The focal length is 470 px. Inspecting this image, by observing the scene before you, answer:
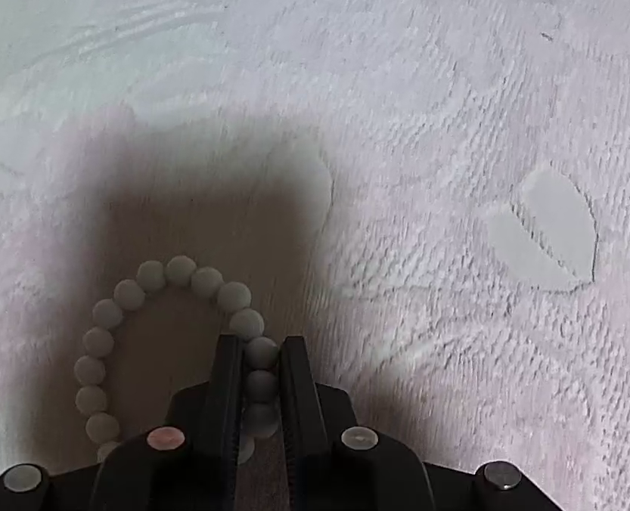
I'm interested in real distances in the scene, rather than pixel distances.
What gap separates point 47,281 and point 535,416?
0.542 feet

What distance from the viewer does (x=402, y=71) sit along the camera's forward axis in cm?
17.9

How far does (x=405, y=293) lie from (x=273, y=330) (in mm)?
42

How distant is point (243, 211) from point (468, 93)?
10.3cm

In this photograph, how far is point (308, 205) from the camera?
15.4 cm

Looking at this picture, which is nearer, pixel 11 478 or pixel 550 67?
pixel 11 478

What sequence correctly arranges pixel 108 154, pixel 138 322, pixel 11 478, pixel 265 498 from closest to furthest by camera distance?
pixel 11 478
pixel 265 498
pixel 138 322
pixel 108 154

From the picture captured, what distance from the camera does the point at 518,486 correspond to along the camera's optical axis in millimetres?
69

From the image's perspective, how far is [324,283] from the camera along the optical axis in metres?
0.143

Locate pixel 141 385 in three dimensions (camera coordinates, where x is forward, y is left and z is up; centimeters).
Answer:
(12.9, 5.1, -4.0)

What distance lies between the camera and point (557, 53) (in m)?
0.184

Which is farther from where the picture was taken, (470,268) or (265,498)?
(470,268)

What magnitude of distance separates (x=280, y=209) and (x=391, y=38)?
0.322 ft

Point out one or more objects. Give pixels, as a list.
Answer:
- white bead bracelet [129,295]

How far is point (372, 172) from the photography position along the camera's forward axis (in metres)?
0.159

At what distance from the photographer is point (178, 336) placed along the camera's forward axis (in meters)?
0.135

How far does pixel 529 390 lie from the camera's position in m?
0.127

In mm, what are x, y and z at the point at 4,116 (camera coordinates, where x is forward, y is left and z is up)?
(176, 144, 65)
